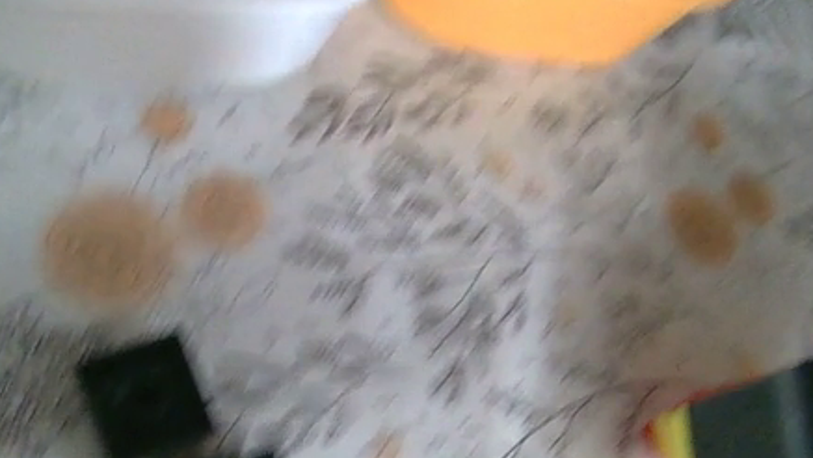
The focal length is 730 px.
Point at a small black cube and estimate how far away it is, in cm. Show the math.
Pixel: (147, 410)
Edges: (125, 349), (165, 457)
Size in pixels = sqrt((165 - 125)**2 + (457 - 349)**2) = 115 px
Actual size ~ 3.2 cm
Distance from the camera = focal length * actual size / size in pixels = 730 * 3.2 / 115 = 20.3 cm
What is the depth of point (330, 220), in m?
0.264
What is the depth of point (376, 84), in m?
0.291
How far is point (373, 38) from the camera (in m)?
0.298
